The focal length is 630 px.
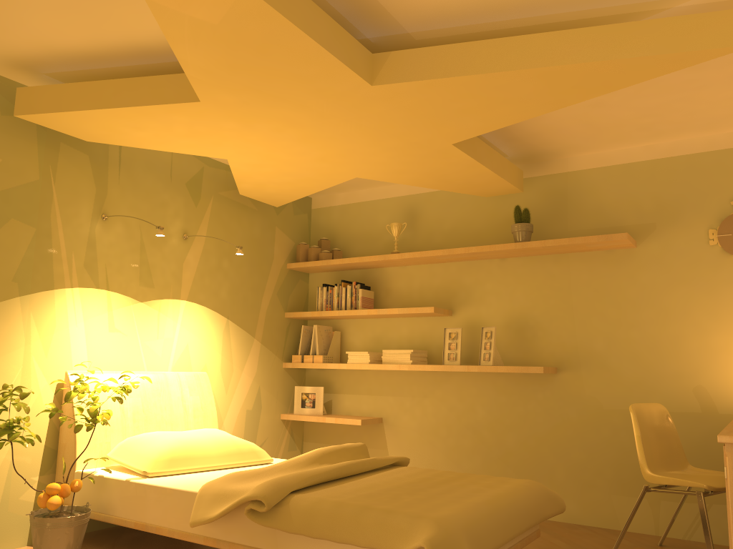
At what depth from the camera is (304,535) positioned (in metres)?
2.39

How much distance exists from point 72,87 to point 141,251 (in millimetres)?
1144

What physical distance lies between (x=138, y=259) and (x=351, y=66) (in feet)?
6.70

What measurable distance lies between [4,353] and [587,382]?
11.1ft

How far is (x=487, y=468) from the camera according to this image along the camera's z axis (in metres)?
4.35

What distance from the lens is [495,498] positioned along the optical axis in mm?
2588

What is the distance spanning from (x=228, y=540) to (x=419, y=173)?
2.36 meters

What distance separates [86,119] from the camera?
3.20m

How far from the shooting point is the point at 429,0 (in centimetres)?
254

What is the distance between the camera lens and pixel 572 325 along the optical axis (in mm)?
4175

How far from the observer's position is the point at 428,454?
15.1 feet

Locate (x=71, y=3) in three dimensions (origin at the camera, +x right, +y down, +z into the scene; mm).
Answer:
(-1213, -1119, 2615)

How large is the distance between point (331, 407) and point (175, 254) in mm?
1800

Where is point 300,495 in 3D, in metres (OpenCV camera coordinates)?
(-0.26, 0.89, 2.54)

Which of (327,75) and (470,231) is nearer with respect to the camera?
(327,75)

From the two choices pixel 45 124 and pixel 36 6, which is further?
pixel 45 124

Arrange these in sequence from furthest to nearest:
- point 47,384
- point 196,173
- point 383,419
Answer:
point 383,419 → point 196,173 → point 47,384

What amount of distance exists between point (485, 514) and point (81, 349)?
2.42 meters

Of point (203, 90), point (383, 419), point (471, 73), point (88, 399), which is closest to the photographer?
point (471, 73)

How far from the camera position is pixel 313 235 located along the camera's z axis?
544 cm

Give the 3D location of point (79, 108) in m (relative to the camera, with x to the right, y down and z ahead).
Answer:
(-1.40, -0.81, 3.10)

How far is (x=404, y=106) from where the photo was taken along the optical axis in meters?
2.97

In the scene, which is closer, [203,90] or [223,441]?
[203,90]
